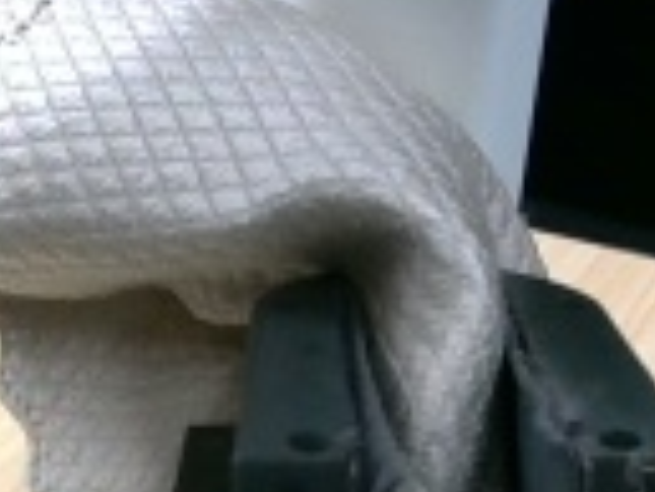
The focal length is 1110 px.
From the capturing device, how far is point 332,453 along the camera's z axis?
7.5 cm

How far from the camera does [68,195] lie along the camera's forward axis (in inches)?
3.80

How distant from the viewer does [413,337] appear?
3.68 inches

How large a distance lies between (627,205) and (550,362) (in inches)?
46.94

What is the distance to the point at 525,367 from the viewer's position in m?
0.090

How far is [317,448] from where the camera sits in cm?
7.8

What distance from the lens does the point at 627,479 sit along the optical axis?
2.92 inches

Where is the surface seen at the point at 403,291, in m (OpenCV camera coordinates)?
(0.007, 0.004, 0.095)

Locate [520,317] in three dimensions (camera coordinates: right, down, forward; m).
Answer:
(0.017, 0.006, 0.096)

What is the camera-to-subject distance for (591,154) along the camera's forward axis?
4.013 ft

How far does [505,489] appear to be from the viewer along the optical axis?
0.090m

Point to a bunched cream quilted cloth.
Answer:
(190, 164)
